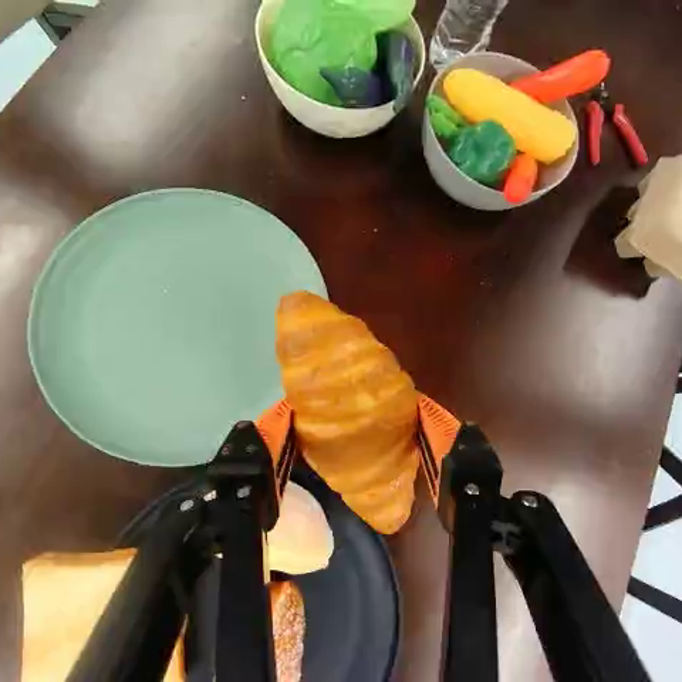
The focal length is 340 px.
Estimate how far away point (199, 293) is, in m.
0.343
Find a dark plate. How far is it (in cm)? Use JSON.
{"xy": [364, 613], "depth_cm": 30.3}
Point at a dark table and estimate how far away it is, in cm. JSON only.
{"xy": [456, 279], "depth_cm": 38.0}
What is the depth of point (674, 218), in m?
0.358
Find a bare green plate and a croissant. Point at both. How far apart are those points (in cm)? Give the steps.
Bare green plate: at (158, 326), depth ~ 32.3 cm
Croissant: at (347, 411), depth ~ 15.7 cm
Offset in the image plane ~ 19.2 cm
Depth offset = 32.3 - 15.7 = 16.6 cm
Total distance = sqrt(offset in the image plane**2 + depth offset**2) = sqrt(19.2**2 + 16.6**2) = 25.4 cm
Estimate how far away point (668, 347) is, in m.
0.407
